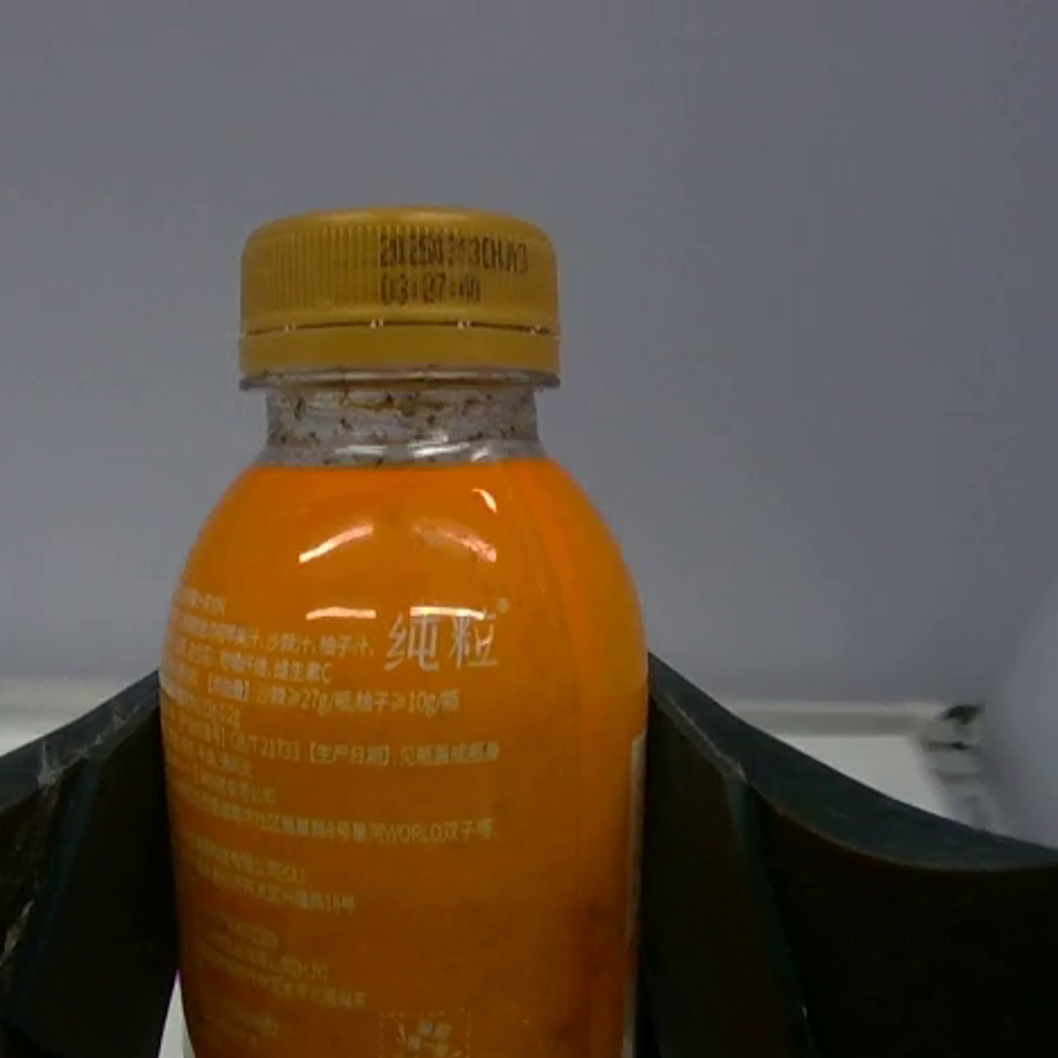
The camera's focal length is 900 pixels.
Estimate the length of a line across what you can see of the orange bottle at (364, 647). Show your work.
Real span ≈ 5.5 cm
Opposite edges: (166, 647), (644, 647)
Span in pixels = 644 - 166 = 478 px
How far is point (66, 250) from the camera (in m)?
0.497
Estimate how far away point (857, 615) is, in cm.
59.5
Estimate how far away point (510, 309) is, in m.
0.099
